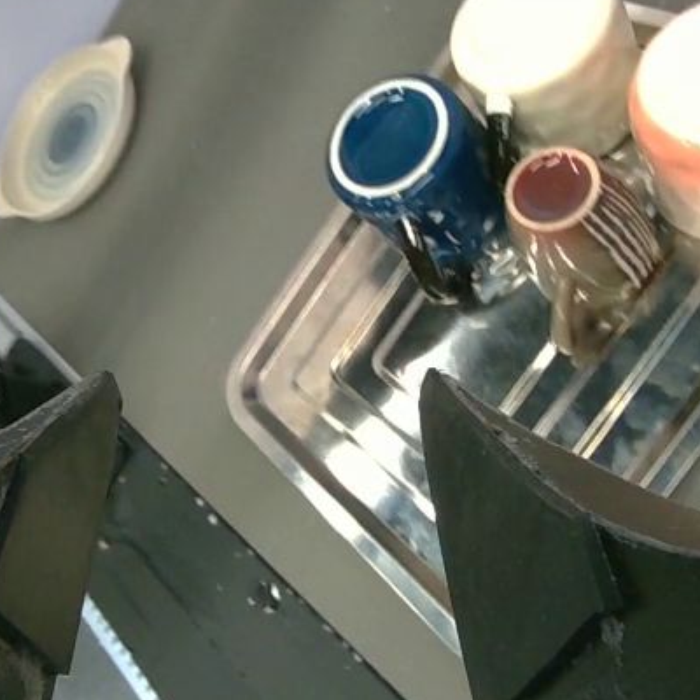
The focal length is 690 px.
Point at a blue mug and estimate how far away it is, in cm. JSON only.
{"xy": [405, 161], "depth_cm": 36.0}
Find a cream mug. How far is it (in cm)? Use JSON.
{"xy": [545, 51], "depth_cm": 33.0}
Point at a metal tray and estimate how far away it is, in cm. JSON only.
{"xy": [328, 375], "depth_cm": 45.0}
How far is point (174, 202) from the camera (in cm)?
58.8
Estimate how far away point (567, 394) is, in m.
0.362
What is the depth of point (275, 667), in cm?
40.8
